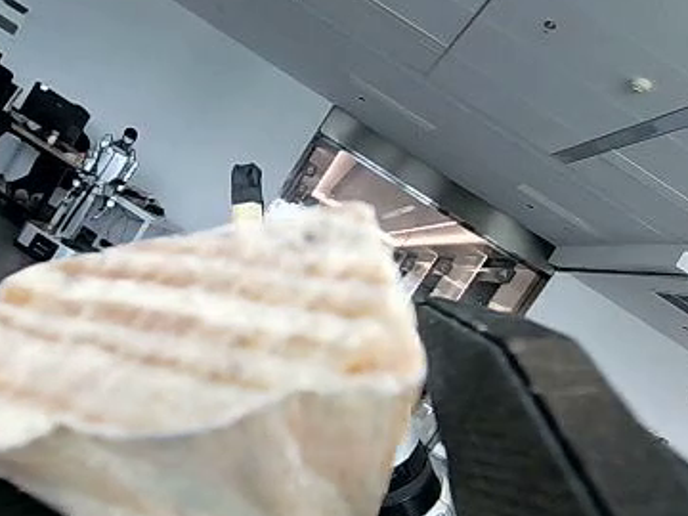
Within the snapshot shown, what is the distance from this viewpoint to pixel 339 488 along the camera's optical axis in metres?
0.070

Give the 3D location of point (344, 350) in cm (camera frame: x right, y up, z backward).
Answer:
(0.0, -1.0, -6.3)

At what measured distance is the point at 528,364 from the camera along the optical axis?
0.069m

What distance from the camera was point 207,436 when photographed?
0.188ft

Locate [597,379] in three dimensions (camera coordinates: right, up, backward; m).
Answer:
(0.027, -0.013, -0.069)

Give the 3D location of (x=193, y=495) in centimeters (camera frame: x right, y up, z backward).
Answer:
(-1.7, -2.7, -6.3)

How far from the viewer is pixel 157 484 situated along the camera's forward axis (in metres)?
0.061

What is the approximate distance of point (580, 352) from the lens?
0.241 ft

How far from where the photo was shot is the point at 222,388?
0.195 feet

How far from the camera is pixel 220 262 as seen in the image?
0.229 feet

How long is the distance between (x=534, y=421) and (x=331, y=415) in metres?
0.021

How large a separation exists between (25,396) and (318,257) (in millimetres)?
37

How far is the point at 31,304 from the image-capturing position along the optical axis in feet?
0.212

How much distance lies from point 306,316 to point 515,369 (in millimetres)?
24

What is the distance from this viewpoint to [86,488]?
0.196ft

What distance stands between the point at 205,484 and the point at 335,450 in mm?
15
